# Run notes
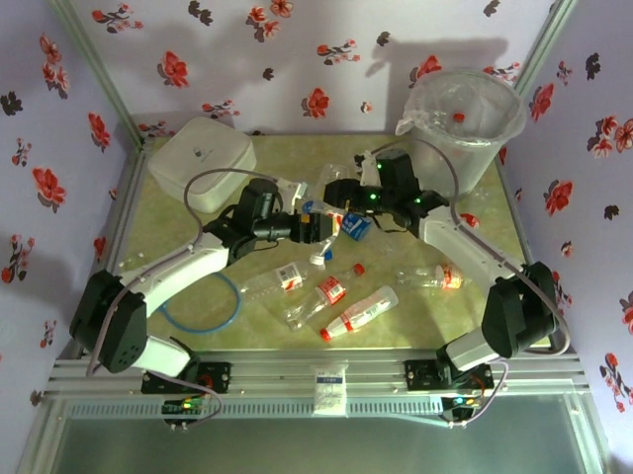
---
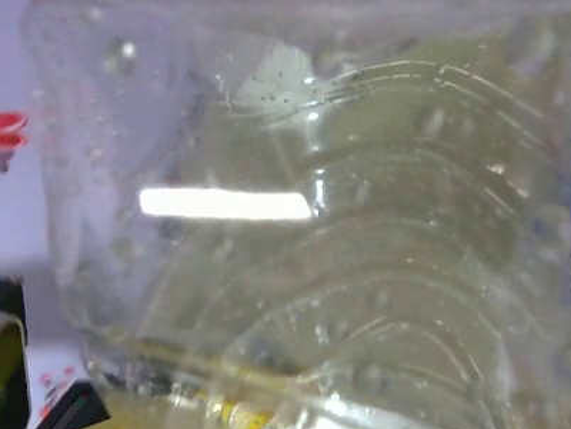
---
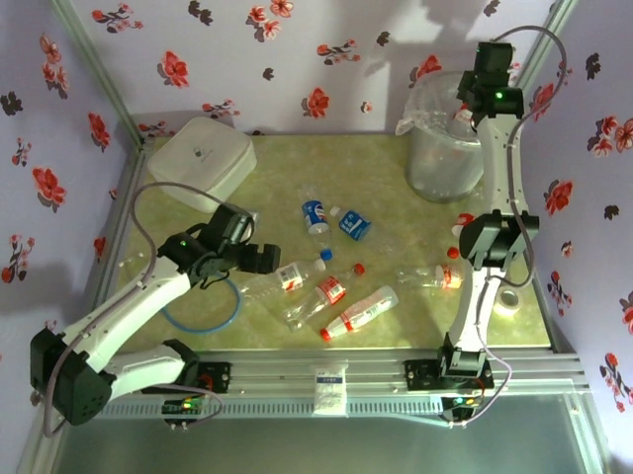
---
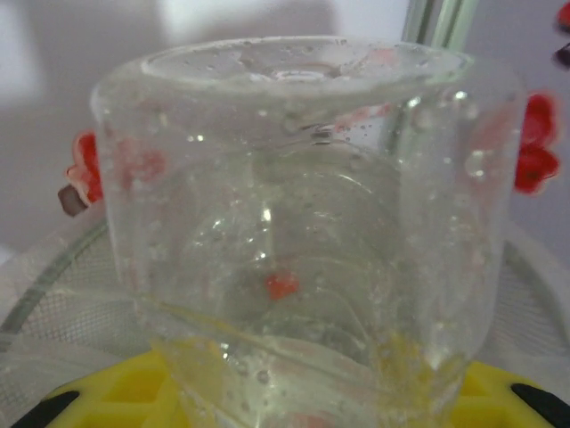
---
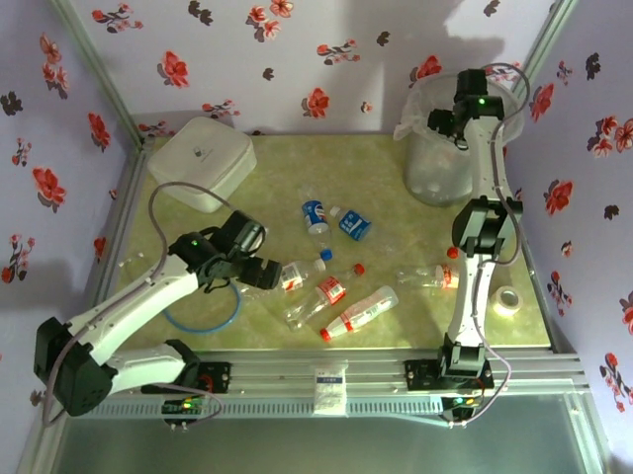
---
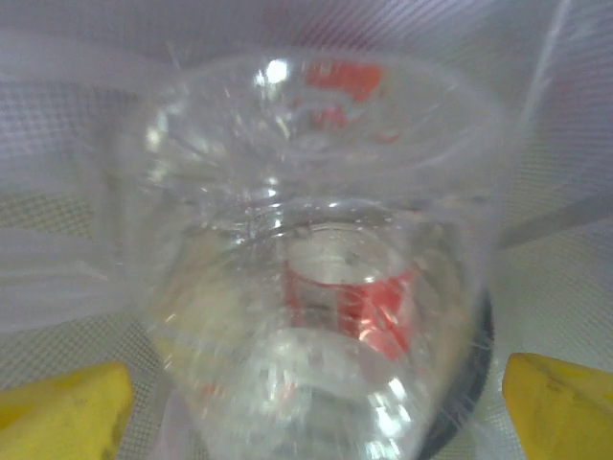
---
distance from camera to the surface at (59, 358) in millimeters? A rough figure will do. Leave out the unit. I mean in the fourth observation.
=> 175
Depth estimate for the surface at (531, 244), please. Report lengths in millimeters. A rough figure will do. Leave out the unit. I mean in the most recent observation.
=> 283
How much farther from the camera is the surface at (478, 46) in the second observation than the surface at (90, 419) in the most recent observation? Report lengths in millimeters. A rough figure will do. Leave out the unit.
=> 206
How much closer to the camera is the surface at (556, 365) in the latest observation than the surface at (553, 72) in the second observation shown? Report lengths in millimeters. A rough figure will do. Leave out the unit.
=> 193
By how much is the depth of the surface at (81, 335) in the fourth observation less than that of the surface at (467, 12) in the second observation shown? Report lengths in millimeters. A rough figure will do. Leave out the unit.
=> 105
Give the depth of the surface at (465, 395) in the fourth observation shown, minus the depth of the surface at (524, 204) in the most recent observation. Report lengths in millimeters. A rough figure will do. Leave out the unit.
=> -229
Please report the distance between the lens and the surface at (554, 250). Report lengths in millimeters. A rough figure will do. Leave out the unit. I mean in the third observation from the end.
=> 279
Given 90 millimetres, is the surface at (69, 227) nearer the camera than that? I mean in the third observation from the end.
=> No.
